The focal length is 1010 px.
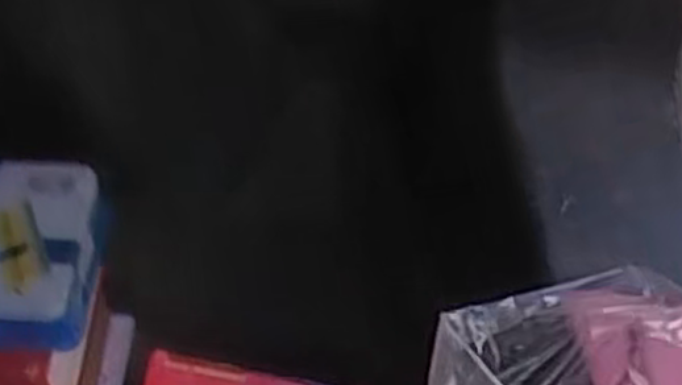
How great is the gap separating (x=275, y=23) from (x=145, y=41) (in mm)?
111

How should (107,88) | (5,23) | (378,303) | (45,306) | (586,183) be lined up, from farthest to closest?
(378,303) → (107,88) → (5,23) → (586,183) → (45,306)

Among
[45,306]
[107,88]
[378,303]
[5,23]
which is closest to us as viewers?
[45,306]

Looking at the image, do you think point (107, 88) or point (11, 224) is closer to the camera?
point (11, 224)

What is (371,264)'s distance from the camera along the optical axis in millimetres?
876

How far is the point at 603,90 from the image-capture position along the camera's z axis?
2.108 ft

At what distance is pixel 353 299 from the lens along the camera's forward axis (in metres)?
0.86

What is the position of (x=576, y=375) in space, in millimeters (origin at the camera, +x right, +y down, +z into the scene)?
(61, 48, 267)

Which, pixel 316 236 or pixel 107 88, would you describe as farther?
pixel 316 236

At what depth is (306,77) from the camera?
2.856 feet

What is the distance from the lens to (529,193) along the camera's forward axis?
2.093ft

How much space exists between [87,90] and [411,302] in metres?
0.32

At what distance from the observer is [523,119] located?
0.64 m

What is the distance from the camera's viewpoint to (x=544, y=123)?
25.13 inches

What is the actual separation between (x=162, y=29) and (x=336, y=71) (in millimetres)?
157

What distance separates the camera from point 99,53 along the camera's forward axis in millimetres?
773

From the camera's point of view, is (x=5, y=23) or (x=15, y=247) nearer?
(x=15, y=247)

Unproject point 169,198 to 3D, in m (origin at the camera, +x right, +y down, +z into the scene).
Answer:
(-0.141, 0.005, 0.832)

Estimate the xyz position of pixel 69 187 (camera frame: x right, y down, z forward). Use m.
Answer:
(-0.161, -0.003, 0.598)

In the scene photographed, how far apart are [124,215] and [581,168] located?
370 millimetres

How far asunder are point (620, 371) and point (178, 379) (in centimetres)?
49.9

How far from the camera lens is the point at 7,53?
2.346 feet

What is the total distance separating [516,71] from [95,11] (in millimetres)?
324
